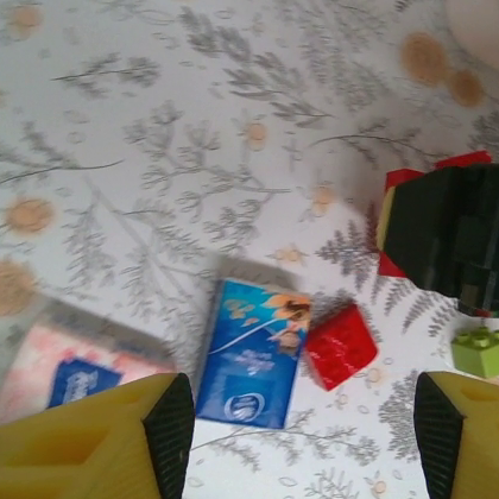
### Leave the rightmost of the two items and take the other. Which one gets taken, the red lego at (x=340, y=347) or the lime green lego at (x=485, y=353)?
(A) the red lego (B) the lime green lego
A

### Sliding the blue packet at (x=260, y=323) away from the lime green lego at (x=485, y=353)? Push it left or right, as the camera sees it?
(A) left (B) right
A

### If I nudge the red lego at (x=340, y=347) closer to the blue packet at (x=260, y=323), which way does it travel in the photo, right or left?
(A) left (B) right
A

